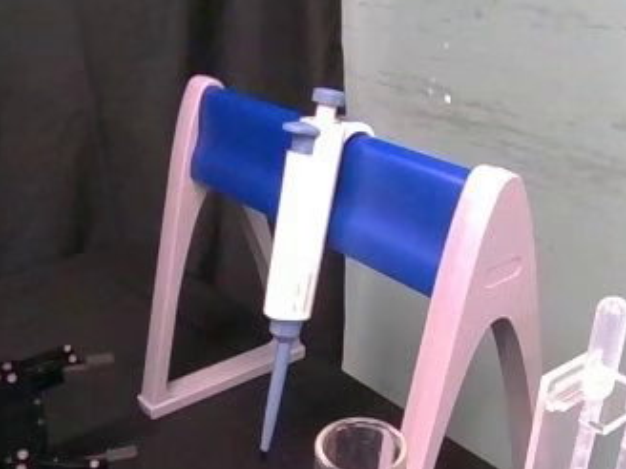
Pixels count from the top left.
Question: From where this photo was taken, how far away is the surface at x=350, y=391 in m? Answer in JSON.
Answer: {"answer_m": 0.670}

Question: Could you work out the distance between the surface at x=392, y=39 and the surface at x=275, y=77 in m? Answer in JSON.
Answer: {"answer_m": 0.148}

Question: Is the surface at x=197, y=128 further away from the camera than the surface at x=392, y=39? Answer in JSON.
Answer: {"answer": false}

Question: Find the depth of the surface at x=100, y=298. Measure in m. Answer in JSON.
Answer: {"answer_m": 0.837}

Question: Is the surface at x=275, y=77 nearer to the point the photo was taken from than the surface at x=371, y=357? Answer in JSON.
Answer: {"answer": true}

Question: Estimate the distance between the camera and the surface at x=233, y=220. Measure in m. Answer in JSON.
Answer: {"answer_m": 1.010}

